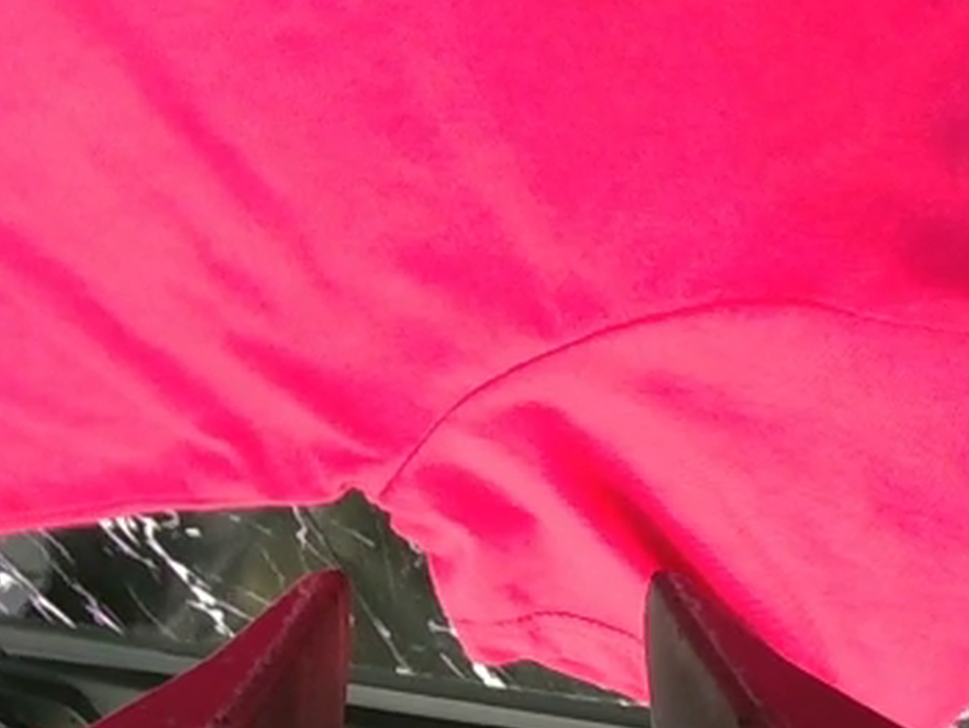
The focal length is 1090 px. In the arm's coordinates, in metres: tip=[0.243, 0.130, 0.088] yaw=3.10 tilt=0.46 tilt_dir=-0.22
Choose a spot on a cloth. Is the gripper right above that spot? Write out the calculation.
Cloth: at (751, 184)
Spot straight below the gripper: (688, 276)
Gap right in the picture ≈ 0.009 m
Gap up in the picture ≈ 0.022 m
Picture right, in the arm's axes = (cos(yaw), sin(yaw)) = (cos(3.10), sin(3.10)) = (-0.999, 0.042)
Picture up, in the arm's axes = (-sin(yaw), cos(yaw)) = (-0.042, -0.999)
Move = gap right × picture right + gap up × picture up = 0.009 × (-0.999, 0.042) + 0.022 × (-0.042, -0.999) = (-0.010, -0.022) m
New position = tip + move = (0.243, 0.130) + (-0.010, -0.022) = (0.233, 0.108) m
Distance to move = √((-0.010)² + (-0.022)²) = 0.024 m
Lined up (within 0.02 m)? 0.024 ≥ 0.02, so no
